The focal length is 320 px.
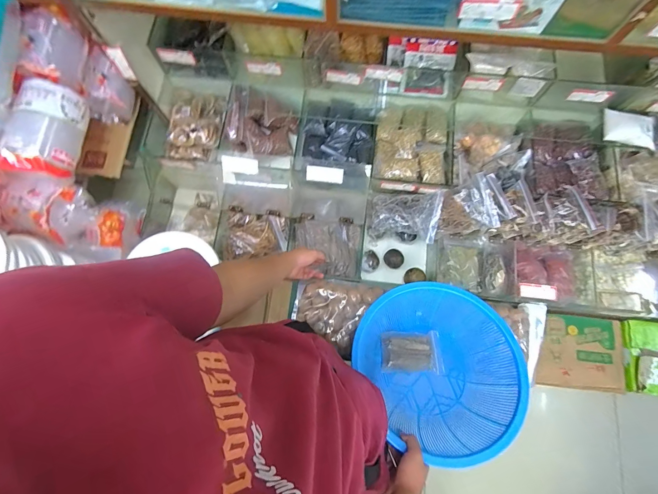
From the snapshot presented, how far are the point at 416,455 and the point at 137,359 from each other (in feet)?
1.718

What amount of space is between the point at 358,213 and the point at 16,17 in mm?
824

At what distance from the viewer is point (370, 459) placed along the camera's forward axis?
47.5 cm

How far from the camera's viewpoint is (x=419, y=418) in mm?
698

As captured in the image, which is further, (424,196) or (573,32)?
(424,196)

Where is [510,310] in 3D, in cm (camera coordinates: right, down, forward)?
(47.1, 16.6, 83.6)

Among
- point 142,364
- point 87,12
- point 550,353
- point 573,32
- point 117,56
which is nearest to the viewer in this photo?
point 142,364

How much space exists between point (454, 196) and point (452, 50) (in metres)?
0.346

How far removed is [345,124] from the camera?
0.853m

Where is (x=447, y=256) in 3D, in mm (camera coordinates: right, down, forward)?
(314, 25, 851)

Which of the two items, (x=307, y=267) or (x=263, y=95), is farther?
(x=263, y=95)

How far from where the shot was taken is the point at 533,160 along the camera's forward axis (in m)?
0.816

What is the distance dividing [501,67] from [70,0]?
0.872 m

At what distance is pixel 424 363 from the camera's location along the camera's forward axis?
741 millimetres

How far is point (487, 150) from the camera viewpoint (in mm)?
827

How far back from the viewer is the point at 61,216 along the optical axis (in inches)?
27.34

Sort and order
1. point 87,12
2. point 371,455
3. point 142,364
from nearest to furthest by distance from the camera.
point 142,364, point 371,455, point 87,12

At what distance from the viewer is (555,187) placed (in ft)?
2.686

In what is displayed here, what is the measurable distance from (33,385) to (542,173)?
1001 millimetres

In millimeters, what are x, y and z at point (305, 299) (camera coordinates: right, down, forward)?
(-60, 133, 810)

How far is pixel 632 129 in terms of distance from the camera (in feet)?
2.469

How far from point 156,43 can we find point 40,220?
0.502 m

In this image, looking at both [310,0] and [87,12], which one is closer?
[310,0]
